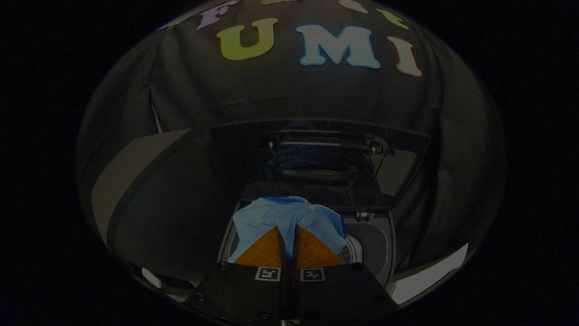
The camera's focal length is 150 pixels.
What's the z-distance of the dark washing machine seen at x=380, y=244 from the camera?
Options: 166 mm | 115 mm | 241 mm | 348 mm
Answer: 241 mm
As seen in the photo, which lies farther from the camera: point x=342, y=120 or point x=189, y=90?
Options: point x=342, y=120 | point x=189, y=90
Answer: point x=189, y=90
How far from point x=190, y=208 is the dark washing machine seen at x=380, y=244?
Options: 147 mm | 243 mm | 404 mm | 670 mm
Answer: 404 mm
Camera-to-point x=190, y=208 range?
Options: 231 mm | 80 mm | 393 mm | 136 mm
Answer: 231 mm
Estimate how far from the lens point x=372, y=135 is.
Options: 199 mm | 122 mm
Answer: 199 mm
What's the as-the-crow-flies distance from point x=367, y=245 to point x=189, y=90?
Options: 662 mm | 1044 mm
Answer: 1044 mm
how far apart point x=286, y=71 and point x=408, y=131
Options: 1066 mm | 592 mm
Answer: 592 mm
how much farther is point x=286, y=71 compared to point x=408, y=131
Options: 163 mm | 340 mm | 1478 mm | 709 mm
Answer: 340 mm
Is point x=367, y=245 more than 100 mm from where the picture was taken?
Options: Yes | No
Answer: Yes
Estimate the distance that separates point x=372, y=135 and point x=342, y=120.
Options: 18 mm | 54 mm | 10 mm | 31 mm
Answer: 54 mm
